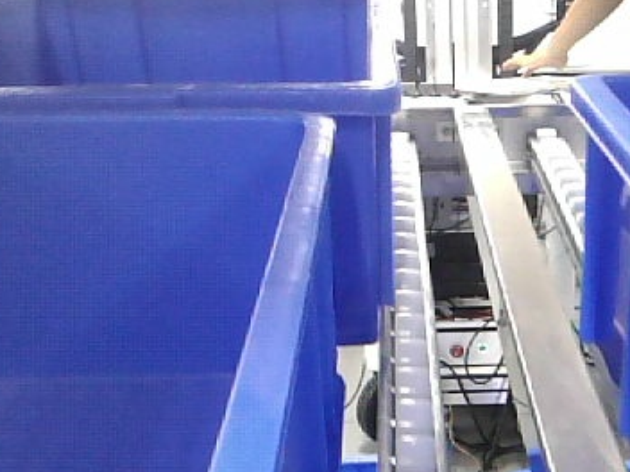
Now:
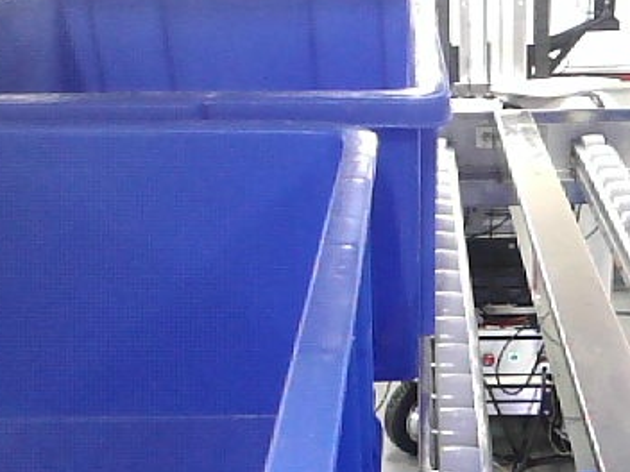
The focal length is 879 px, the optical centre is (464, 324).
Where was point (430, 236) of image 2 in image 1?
[386, 215]
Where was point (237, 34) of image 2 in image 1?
[208, 34]
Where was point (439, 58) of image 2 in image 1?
[397, 55]
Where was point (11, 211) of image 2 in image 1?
[9, 190]
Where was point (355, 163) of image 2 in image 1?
[315, 144]
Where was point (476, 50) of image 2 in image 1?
[442, 51]
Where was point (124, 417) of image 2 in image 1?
[111, 377]
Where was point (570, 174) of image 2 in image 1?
[524, 166]
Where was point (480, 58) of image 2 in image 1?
[446, 58]
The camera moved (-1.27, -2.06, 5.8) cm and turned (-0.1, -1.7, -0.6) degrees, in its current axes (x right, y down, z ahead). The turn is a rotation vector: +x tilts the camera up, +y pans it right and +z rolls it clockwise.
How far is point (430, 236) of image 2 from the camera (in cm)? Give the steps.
Same point in image 1: (386, 215)
Lens distortion: small
Without the rotation = (386, 215) rotated by (0.1, 1.7, 0.6) degrees = (413, 213)
Parallax in y = 213 - 236 = -23 px
Pixels from centre = 213 - 324 = -111 px
Depth = (focal length * move down - pixels from centre * move ahead) / parallax = (879 * (-2.06) - (-111) * 5.8) / (-23) = (-1810.74 - (-643.8)) / (-23) = -1166.94 / (-23) = 50.7 cm
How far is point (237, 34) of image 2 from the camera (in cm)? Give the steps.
Same point in image 1: (208, 34)
Lens distortion: small
Without the rotation = (208, 34) rotated by (0.1, 1.7, 0.6) degrees = (239, 32)
Parallax in x = 239 - 237 = 2 px, too small to triangulate
Depth by eye ≈ 83.6 cm
